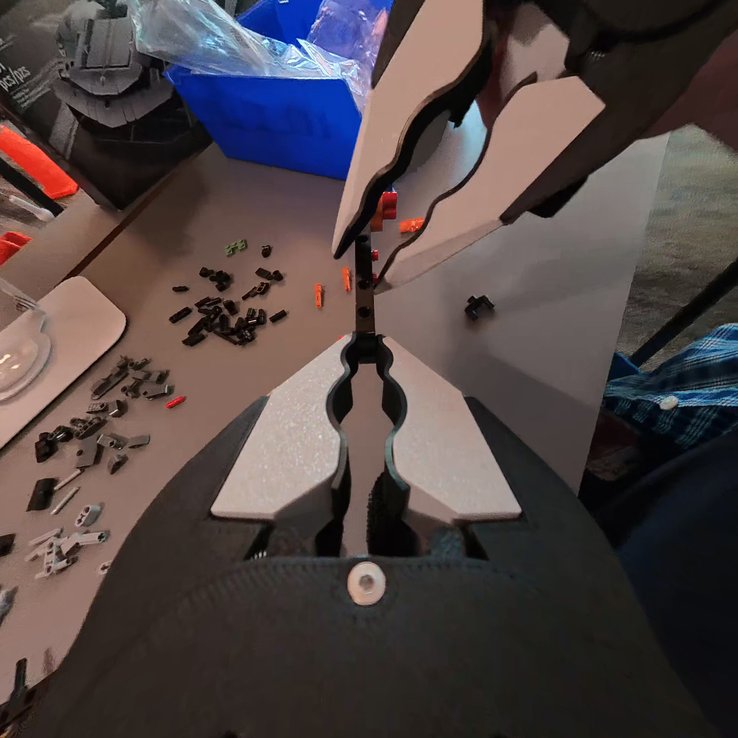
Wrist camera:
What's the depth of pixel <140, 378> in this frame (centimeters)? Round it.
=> 28 cm
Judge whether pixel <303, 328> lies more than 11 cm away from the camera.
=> yep
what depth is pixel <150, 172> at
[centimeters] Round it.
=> 46 cm
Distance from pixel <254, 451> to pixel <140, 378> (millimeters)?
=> 276 mm
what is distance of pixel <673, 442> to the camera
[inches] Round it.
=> 10 in
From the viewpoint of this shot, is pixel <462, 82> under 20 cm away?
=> yep
